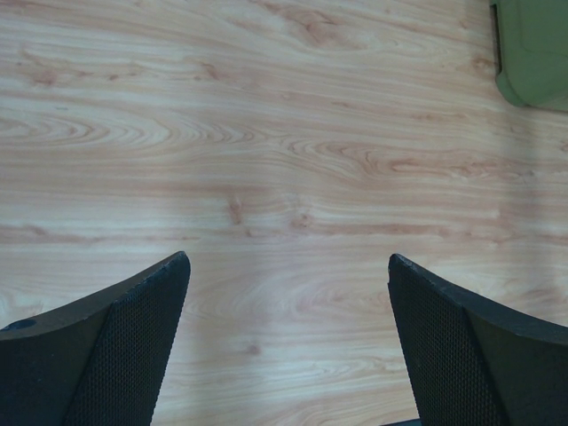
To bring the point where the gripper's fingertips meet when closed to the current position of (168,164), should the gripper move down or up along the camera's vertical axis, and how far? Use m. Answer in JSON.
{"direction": "up", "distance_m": 0.081}

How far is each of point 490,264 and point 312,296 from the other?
308 mm

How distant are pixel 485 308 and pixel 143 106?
1.369ft

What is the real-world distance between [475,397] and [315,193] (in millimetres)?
392

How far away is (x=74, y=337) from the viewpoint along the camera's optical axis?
0.231 feet

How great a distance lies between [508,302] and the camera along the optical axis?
0.553m

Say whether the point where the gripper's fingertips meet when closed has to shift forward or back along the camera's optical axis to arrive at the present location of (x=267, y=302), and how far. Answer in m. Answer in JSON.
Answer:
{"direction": "forward", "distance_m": 0.282}

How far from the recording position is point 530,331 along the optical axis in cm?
6.9

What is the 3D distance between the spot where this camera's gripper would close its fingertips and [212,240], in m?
0.284

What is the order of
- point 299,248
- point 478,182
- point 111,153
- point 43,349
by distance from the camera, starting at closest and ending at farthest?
point 43,349 → point 111,153 → point 299,248 → point 478,182

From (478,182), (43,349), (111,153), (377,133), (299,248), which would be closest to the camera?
(43,349)

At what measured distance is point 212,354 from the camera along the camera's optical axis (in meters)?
0.404

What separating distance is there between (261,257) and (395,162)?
9.59 inches

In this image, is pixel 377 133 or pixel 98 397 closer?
pixel 98 397

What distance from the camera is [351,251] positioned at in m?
0.473

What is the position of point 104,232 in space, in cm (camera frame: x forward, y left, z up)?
(38.1, 20.6, -1.9)

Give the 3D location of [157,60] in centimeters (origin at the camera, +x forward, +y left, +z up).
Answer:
(41.6, 16.1, 18.8)

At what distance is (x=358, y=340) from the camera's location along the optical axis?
0.464 meters

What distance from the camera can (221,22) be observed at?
0.446 metres

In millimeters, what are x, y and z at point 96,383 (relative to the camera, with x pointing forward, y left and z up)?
(78, 44, -38)

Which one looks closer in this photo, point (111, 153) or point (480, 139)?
point (111, 153)

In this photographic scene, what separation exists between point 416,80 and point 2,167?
553 mm

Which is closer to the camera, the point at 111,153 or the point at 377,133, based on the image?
the point at 111,153

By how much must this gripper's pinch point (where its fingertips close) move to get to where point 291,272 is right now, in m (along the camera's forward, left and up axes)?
(0.295, -0.003, -0.052)

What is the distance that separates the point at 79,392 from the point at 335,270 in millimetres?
406

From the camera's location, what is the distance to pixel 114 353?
8.7 centimetres

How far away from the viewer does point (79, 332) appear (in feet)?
0.237
